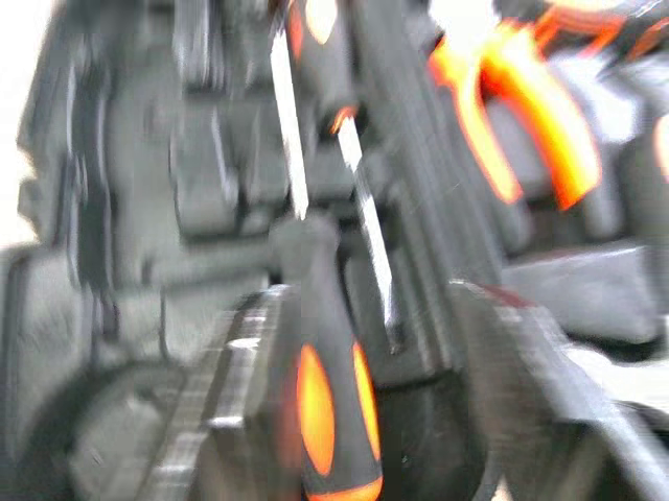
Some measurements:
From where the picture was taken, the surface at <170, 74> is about 6.8 in away.
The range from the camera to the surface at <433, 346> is 5.0 in.
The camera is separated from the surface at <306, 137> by 6.2 in.
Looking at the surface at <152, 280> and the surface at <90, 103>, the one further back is the surface at <90, 103>.
